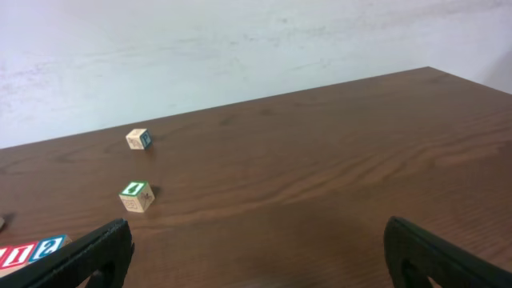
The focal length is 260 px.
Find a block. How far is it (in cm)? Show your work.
Location: (138, 197)
Edge pixels: (126, 208), (149, 185)
Size in pixels = √((149 - 126)² + (208 - 185)²) = 33 px
Real size ≈ 4.4 cm
Distance from the camera = focal length · real size / size in pixels = 260 · 4.4 / 33 = 34.7 cm
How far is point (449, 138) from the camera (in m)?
0.41
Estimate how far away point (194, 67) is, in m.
0.58
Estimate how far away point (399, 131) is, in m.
0.44
